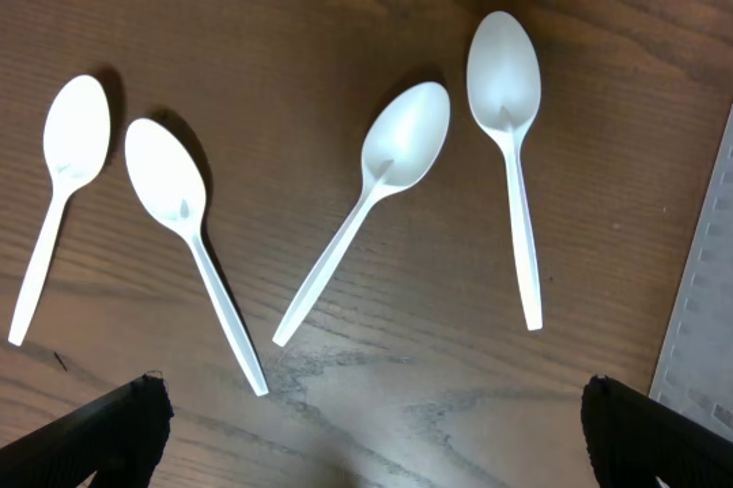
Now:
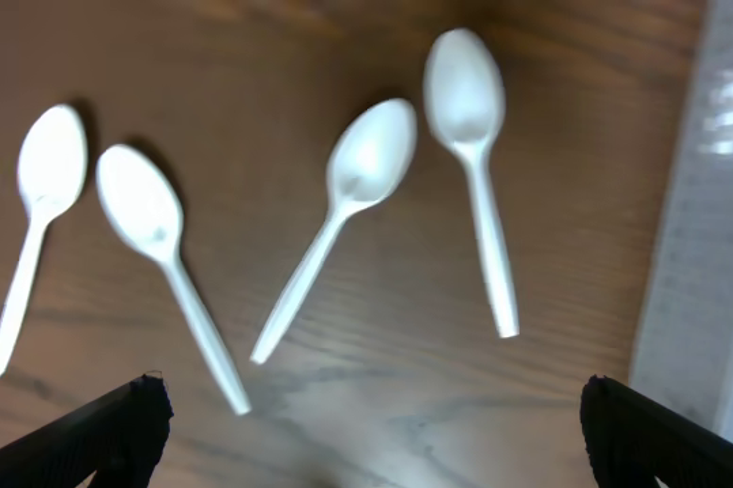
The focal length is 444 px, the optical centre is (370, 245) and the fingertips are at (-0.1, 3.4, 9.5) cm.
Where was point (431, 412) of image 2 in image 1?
[451, 401]
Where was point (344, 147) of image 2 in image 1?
[378, 129]
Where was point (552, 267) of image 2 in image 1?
[583, 260]
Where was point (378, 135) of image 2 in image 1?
[413, 118]
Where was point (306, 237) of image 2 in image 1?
[333, 219]
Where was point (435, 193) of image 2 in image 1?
[466, 180]
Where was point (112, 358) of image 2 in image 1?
[132, 334]
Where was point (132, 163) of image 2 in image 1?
[157, 137]
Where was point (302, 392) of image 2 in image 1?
[320, 375]
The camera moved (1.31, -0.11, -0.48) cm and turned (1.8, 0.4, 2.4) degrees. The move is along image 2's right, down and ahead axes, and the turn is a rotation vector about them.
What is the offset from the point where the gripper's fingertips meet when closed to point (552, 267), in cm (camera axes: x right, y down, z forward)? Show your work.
In image 1: (583, 260)
Lens distortion: small
With the camera's turn undone = (583, 260) rotated by (-1.8, -0.4, -2.4) degrees = (580, 265)
Disparity in x = 580 − 552 = 28 px
Pixels from centre = 580 − 370 = 210 px
Depth = (focal length × move right − pixels from centre × move ahead) / disparity = (444 × 1.31 − 210 × (-0.48)) / 28 = (581.64 − (-100.8)) / 28 = 682.44 / 28 = 24.4 cm
Right of the camera = (x − centre x) × depth / focal length = (552 − 370) × 24.4 / 444 = 10.0 cm
Down from the camera = (y − centre y) × depth / focal length = (267 − 245) × 24.4 / 444 = 1.2 cm
From the fingertips = (right, down, depth) − fingertips = (10.0, 1.2, 24.4) − (-0.1, 3.4, 9.5) = (10.1, -2.2, 14.9) cm
Between the fingers? no
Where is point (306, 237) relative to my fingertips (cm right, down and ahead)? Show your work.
In image 1: (333, 219)
Lens distortion: small
With the camera's turn undone = (333, 219) rotated by (-1.8, -0.4, -2.4) degrees = (329, 235)
Disparity in x = 329 − 306 = 23 px
Pixels from centre = 329 − 370 = -41 px
Depth = (focal length × move right − pixels from centre × move ahead) / disparity = (444 × 1.31 − (-41) × (-0.48)) / 23 = (581.64 − 19.68) / 23 = 561.96 / 23 = 24.4 cm
Right of the camera = (x − centre x) × depth / focal length = (306 − 370) × 24.4 / 444 = -3.5 cm
Down from the camera = (y − centre y) × depth / focal length = (237 − 245) × 24.4 / 444 = -0.4 cm
From the fingertips = (right, down, depth) − fingertips = (-3.5, -0.4, 24.4) − (-0.1, 3.4, 9.5) = (-3.4, -3.8, 14.9) cm
Between the fingers? no
